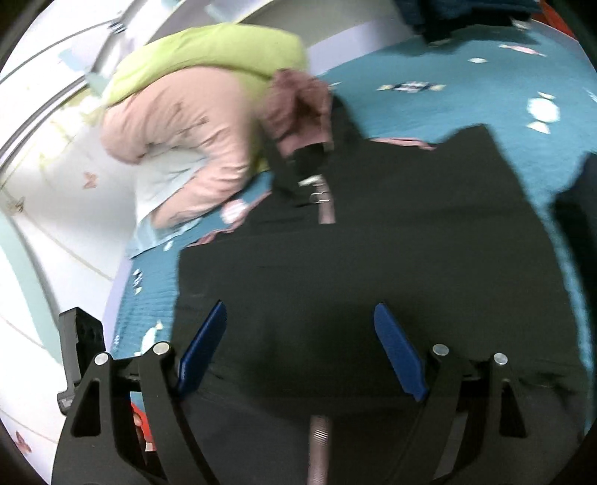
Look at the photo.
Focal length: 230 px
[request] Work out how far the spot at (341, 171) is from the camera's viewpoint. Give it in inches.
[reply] 13.1
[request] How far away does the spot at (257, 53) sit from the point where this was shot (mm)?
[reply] 422
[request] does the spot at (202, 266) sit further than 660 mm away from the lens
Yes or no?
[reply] no
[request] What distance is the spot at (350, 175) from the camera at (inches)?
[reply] 12.6
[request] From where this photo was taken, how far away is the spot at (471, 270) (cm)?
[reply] 16.1
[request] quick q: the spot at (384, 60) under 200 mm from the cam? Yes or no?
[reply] no
